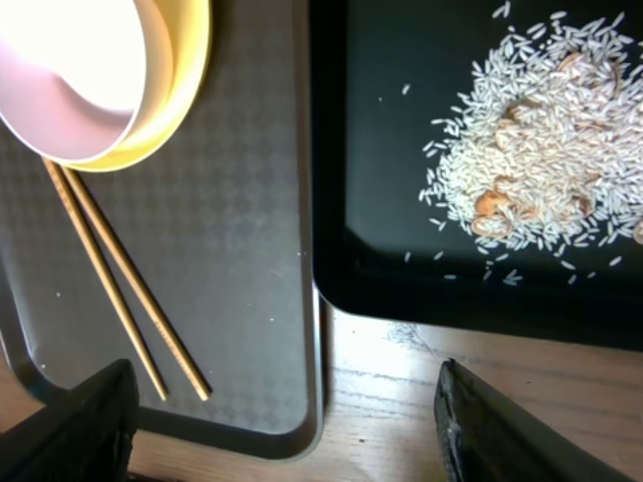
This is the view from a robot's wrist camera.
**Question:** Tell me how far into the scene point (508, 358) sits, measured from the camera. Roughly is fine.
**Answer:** Point (508, 358) is at a depth of 0.27 metres.

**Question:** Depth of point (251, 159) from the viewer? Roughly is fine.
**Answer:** The camera is separated from point (251, 159) by 0.27 metres.

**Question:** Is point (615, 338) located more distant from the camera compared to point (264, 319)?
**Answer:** no

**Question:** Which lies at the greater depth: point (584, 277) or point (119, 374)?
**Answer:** Comparing point (584, 277) with point (119, 374), the object at greater depth is point (584, 277).

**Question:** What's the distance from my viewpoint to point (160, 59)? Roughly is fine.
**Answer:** Point (160, 59) has a depth from the camera of 0.23 metres.

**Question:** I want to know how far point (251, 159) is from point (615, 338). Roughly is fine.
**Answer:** Taking depth into account, point (251, 159) and point (615, 338) are 0.21 metres apart.

